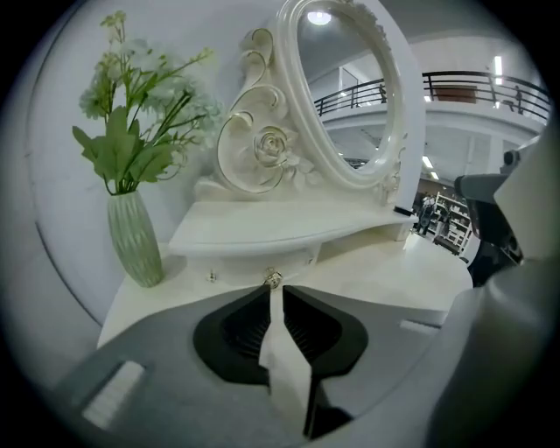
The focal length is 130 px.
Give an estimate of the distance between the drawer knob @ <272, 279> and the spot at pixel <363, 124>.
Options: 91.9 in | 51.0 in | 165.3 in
165.3 in
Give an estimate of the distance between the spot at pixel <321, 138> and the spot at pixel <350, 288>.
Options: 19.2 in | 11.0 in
11.0 in
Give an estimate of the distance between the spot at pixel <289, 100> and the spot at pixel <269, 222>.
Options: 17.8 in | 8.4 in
8.4 in
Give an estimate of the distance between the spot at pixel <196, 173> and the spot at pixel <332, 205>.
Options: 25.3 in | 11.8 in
11.8 in
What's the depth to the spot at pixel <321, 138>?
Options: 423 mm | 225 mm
225 mm
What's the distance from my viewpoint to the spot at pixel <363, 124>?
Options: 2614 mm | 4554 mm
2614 mm
